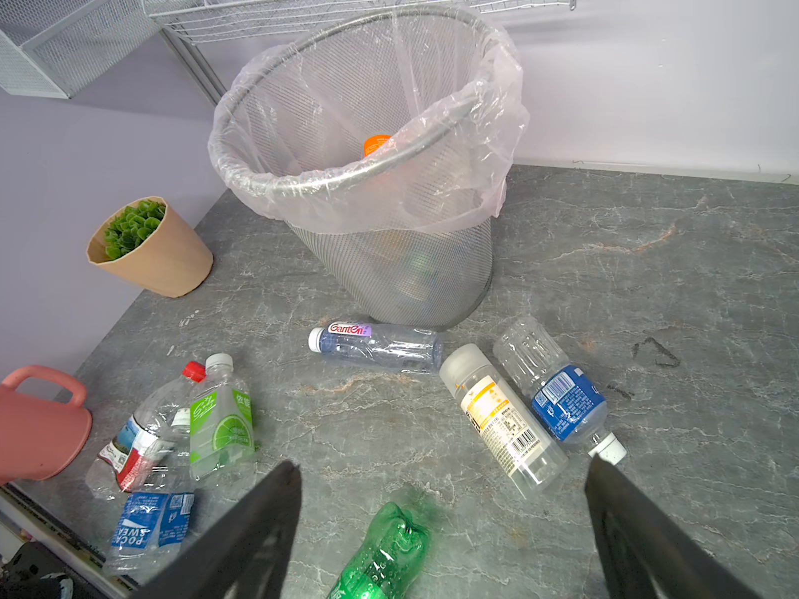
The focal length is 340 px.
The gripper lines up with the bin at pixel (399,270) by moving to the left.
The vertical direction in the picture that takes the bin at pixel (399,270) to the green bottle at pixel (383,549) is down.
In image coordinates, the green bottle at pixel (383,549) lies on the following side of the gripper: left.
